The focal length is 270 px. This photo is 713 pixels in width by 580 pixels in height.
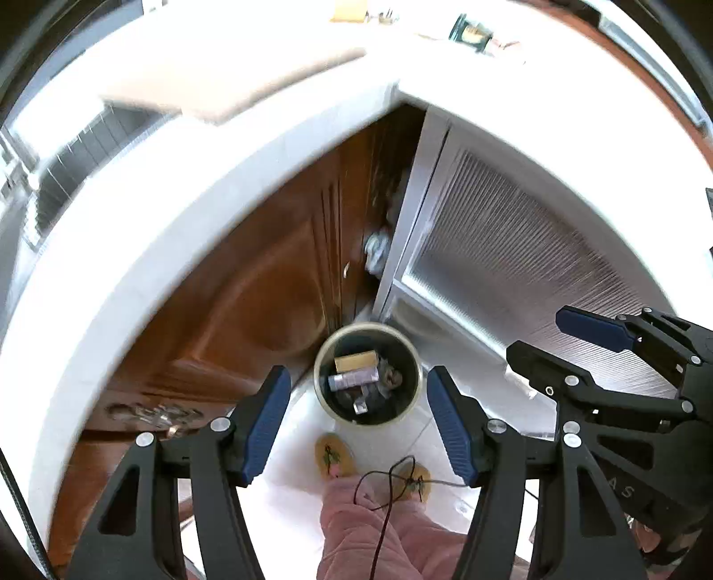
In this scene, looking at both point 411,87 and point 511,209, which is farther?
point 511,209

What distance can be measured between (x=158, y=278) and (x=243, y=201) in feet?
0.190

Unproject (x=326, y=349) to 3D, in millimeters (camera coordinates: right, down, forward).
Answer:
(-62, 101, 583)

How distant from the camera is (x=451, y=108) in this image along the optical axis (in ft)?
0.457

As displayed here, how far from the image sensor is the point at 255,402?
3.38 inches

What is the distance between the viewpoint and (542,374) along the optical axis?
0.105 metres

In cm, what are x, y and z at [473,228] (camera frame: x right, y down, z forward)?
(12.3, -7.6, 25.8)

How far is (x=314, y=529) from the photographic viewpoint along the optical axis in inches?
24.26

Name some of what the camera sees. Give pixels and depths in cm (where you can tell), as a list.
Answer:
- ribbed white door [513,249]: 24.0 cm
- thin dark cable [392,482]
- round cream trash bin [411,403]: 54.8 cm
- silvery packet [351,379]: 70.0 cm
- white countertop [249,147]: 11.0 cm
- brown wooden cabinet door [267,285]: 25.2 cm

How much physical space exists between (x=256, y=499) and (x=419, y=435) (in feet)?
1.781

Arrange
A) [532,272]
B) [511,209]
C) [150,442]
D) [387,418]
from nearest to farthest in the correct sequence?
[150,442], [511,209], [532,272], [387,418]

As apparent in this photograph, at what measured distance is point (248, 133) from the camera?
0.114m

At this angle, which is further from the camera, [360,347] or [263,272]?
[360,347]

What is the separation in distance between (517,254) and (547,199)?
0.324 feet

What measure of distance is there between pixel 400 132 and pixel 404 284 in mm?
244

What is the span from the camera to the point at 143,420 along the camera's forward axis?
0.168m

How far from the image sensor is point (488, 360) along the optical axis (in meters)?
0.426

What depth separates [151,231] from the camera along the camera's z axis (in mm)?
92
